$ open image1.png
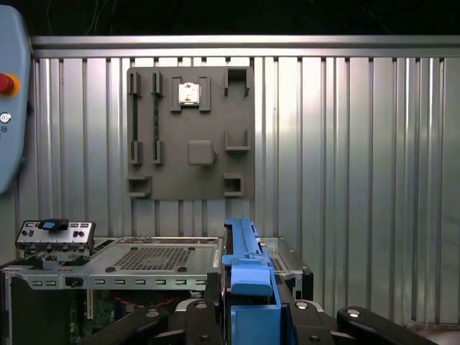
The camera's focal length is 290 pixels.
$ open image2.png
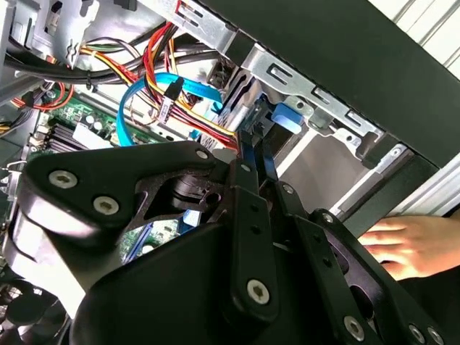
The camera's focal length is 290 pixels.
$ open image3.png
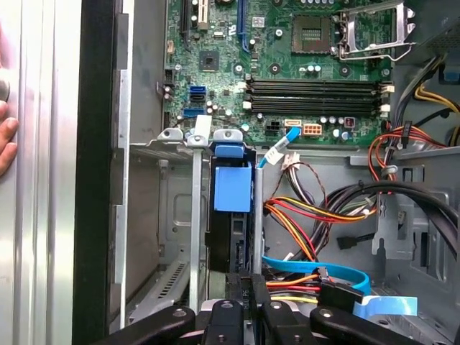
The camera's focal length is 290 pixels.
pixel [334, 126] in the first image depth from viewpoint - 48 cm
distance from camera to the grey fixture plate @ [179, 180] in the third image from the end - 47 cm
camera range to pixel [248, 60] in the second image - 13 cm
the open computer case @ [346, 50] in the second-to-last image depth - 12 cm
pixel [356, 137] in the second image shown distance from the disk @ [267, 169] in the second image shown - 6 cm
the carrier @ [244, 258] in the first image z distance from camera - 15 cm
